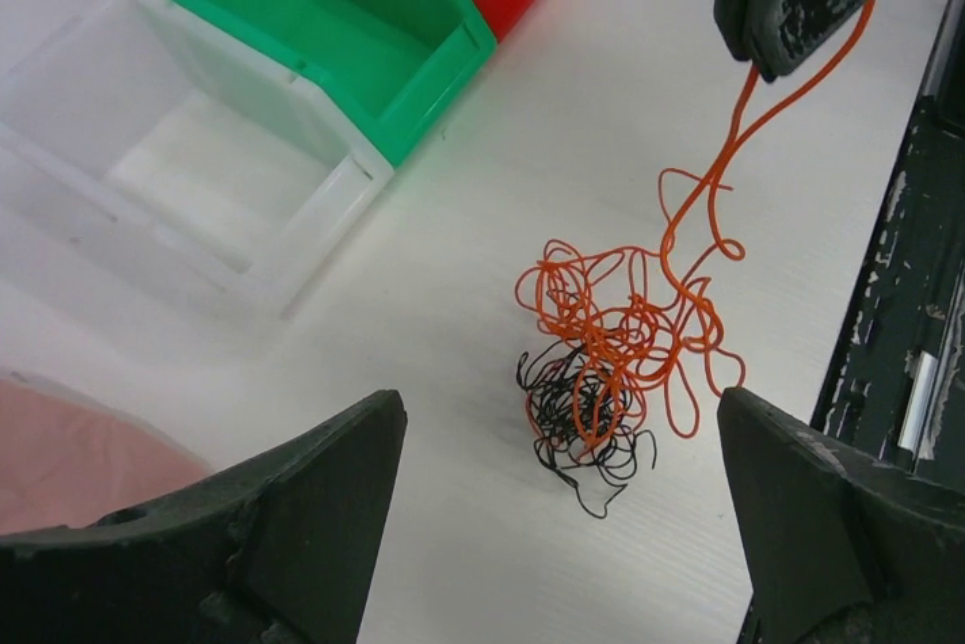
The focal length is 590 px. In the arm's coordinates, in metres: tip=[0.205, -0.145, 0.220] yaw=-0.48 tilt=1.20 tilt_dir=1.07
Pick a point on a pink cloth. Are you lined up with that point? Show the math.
Pink cloth: at (77, 464)
Spot straight below the gripper: (553, 470)
Offset right in the picture ≈ -0.257 m
Offset up in the picture ≈ 0.003 m
Picture right, in the arm's axes = (cos(yaw), sin(yaw)) = (cos(-0.48), sin(-0.48)) = (0.887, -0.462)
Picture up, in the arm's axes = (-sin(yaw), cos(yaw)) = (0.462, 0.887)
Move = offset right × picture right + offset up × picture up = -0.257 × (0.887, -0.462) + 0.003 × (0.462, 0.887) = (-0.227, 0.121) m
New position = tip + move = (0.205, -0.145) + (-0.227, 0.121) = (-0.022, -0.024) m
Length of the move = √((-0.227)² + 0.121²) = 0.257 m
Lined up (within 0.02 m)? 0.257 ≥ 0.02, so no
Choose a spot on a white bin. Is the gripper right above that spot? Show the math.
White bin: at (201, 172)
Spot straight below the gripper: (553, 470)
Offset right in the picture ≈ -0.238 m
Offset up in the picture ≈ 0.196 m
Picture right, in the arm's axes = (cos(yaw), sin(yaw)) = (cos(-0.48), sin(-0.48)) = (0.887, -0.462)
Picture up, in the arm's axes = (-sin(yaw), cos(yaw)) = (0.462, 0.887)
Move = offset right × picture right + offset up × picture up = -0.238 × (0.887, -0.462) + 0.196 × (0.462, 0.887) = (-0.121, 0.284) m
New position = tip + move = (0.205, -0.145) + (-0.121, 0.284) = (0.084, 0.139) m
Length of the move = √((-0.121)² + 0.284²) = 0.309 m
Lined up (within 0.02 m)? 0.309 ≥ 0.02, so no
